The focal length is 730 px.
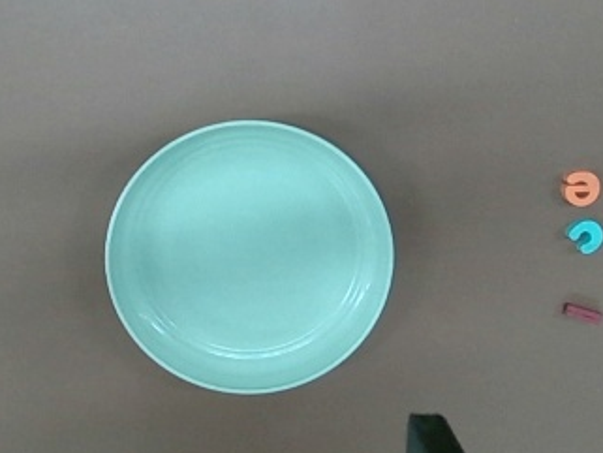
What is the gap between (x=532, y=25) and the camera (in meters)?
0.50

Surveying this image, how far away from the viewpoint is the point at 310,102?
0.50 m

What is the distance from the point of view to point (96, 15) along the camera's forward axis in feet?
1.54

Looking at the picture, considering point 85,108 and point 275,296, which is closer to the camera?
point 85,108

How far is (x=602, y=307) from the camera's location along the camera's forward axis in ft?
1.85

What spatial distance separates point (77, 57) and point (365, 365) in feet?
1.01

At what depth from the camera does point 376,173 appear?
52.0 cm

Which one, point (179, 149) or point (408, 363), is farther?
point (408, 363)

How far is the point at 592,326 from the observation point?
0.57 meters

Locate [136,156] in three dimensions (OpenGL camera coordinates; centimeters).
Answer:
(-11.6, 4.9, -50.1)

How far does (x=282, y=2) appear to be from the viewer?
479 mm

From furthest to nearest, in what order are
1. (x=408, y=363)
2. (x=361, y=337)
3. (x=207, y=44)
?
(x=408, y=363) → (x=361, y=337) → (x=207, y=44)

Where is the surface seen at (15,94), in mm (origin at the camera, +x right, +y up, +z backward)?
(-196, 90, -480)

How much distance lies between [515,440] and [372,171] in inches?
9.56

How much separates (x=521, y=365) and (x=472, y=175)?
0.504ft

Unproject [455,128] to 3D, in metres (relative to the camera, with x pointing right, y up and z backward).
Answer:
(0.107, 0.069, -0.516)

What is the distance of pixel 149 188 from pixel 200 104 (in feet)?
0.22

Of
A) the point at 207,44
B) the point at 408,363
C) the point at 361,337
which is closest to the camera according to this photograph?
the point at 207,44

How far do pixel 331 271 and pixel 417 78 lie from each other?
149 mm

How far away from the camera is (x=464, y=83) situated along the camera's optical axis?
1.663 feet

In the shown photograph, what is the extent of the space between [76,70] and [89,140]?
0.05 meters

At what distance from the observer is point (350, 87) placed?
1.643ft

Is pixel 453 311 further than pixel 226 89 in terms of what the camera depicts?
Yes
